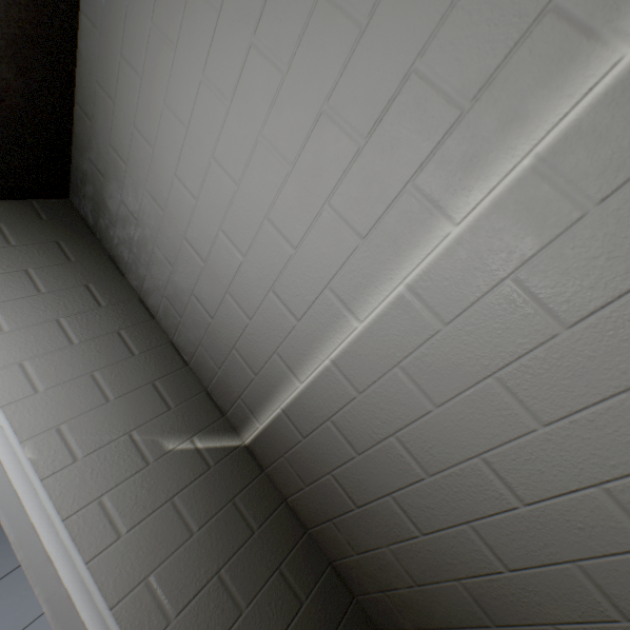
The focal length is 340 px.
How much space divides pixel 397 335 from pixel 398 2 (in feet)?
2.65

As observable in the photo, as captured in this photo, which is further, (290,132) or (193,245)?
(193,245)

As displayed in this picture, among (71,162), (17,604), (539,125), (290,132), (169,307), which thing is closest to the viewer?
(539,125)

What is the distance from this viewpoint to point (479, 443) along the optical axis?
95 cm

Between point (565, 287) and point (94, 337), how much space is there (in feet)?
6.10

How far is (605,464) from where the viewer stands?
786mm

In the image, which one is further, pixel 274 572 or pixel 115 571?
pixel 274 572

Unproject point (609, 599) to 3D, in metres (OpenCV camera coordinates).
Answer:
(0.75, 0.73, 0.87)

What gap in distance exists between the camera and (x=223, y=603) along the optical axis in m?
1.27

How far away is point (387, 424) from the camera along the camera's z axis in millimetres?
1128

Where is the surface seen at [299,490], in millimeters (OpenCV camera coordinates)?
(-70, 796, 1536)

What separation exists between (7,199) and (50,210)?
19cm

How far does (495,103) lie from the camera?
707 millimetres

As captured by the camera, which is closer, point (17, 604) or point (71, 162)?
point (71, 162)

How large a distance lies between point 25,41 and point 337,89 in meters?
1.51

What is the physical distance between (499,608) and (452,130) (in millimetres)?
1411

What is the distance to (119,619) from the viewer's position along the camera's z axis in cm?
111

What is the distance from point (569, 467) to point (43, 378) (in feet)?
6.13

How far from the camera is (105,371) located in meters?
1.57

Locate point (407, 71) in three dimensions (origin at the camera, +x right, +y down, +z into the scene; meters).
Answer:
(0.22, -0.57, 0.79)

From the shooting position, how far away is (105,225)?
1.91 m

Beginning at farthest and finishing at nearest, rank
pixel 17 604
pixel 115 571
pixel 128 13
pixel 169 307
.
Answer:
pixel 17 604, pixel 169 307, pixel 128 13, pixel 115 571

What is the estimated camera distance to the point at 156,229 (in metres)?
1.61
